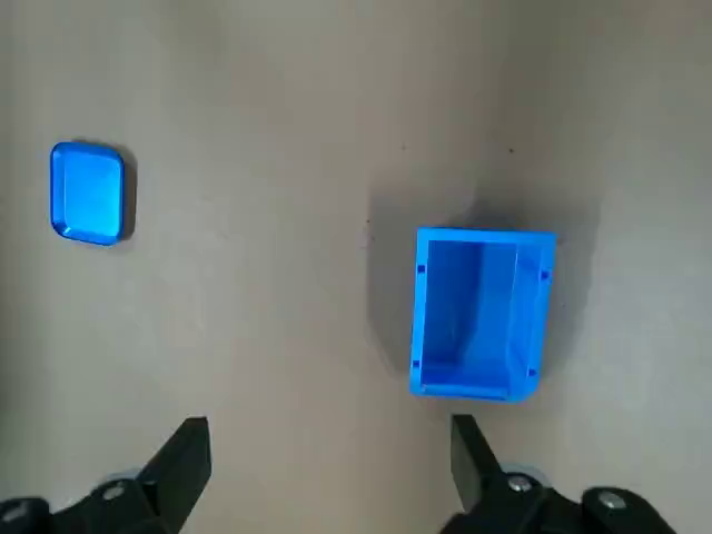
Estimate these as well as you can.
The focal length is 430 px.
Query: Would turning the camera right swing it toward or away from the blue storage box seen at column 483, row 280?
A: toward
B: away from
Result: A
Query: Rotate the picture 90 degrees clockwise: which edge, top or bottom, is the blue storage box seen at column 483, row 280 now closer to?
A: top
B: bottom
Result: B
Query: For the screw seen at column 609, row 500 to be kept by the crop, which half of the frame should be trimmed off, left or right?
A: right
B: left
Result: B
